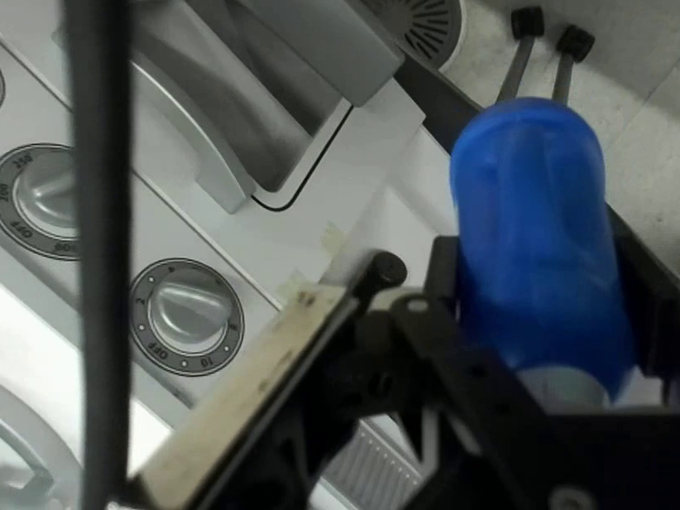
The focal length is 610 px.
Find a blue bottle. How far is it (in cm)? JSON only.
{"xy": [540, 268], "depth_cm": 13.5}
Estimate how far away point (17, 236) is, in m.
0.241
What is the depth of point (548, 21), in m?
1.035
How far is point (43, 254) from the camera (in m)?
0.245
